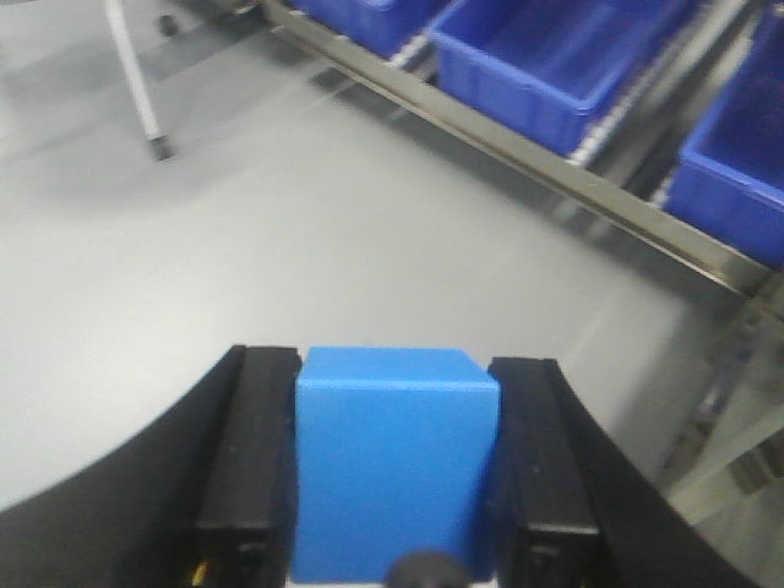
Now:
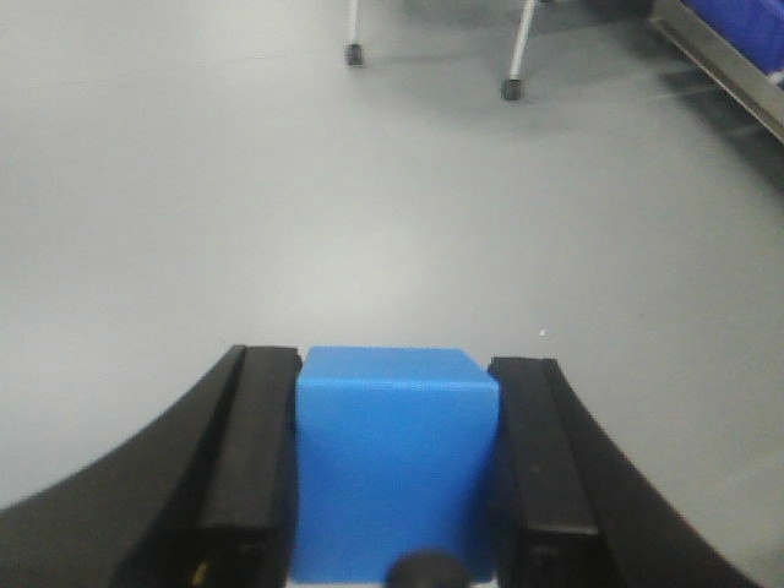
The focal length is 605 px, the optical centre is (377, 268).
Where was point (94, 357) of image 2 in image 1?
[76, 369]
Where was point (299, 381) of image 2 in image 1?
moved
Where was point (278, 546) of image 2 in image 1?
on the gripper
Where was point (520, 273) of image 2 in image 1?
[505, 275]
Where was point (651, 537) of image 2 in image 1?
on the gripper
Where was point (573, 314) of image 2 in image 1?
[560, 315]
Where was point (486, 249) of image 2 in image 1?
[472, 251]
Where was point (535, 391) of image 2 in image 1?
on the gripper
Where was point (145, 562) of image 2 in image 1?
on the gripper
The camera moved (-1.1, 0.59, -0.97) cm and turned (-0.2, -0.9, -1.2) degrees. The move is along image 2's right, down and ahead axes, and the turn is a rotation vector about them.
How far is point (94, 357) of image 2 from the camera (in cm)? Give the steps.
Match in image 1: (76, 369)
Lens distortion: small
With the camera's turn undone = (76, 369) rotated by (0.2, 0.9, 1.2) degrees = (86, 360)
Shift in x = 86 - 94 = -8 px, too small to triangulate
Estimated depth: about 116.8 cm
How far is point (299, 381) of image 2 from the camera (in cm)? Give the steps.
Match in image 1: it moved, so can't triangulate
Estimated depth: about 12.3 cm
